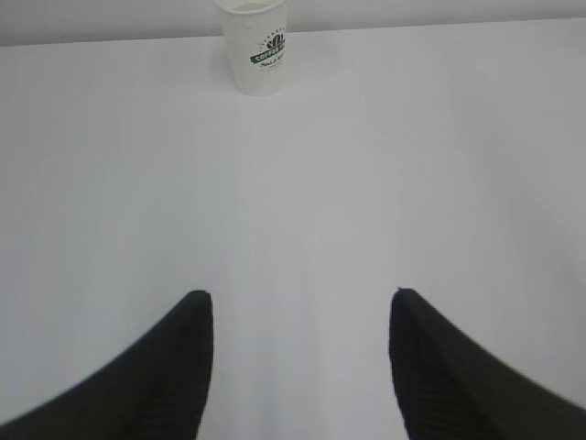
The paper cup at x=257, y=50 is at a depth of 0.491 m.
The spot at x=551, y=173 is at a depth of 0.467 m.
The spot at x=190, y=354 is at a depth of 0.097 m.
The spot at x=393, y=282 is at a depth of 0.389 m.
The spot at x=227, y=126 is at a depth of 0.517 m.
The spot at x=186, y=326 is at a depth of 0.096 m.
